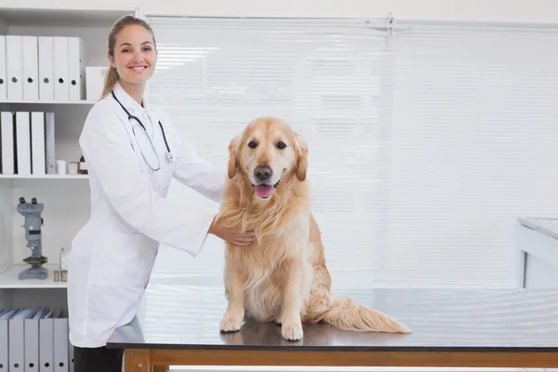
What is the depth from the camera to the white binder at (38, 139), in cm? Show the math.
Opposite edges: (37, 111), (39, 175)
Actual size parallel to the image plane ≈ 32.4 cm
Apparent size = √((39 − 37)² + (175 − 111)²) = 64 px
Focal length ≈ 600 px
Depth = focal length × actual size / apparent size = 600 × 32.4 / 64 = 303.8 cm
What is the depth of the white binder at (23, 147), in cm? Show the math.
Opposite edges: (22, 111), (23, 175)
Actual size parallel to the image plane ≈ 32.3 cm
Apparent size = √((23 − 22)² + (175 − 111)²) = 64 px
Depth = focal length × actual size / apparent size = 600 × 32.3 / 64 = 302.8 cm
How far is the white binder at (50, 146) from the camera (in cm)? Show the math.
Opposite edges: (49, 112), (50, 174)
Actual size parallel to the image plane ≈ 32.1 cm
Apparent size = √((50 − 49)² + (174 − 112)²) = 62 px
Depth = focal length × actual size / apparent size = 600 × 32.1 / 62 = 310.6 cm
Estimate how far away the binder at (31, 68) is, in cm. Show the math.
Opposite edges: (29, 36), (30, 101)
Actual size parallel to the image plane ≈ 32.9 cm
Apparent size = √((30 − 29)² + (101 − 36)²) = 65 px
Depth = focal length × actual size / apparent size = 600 × 32.9 / 65 = 303.7 cm
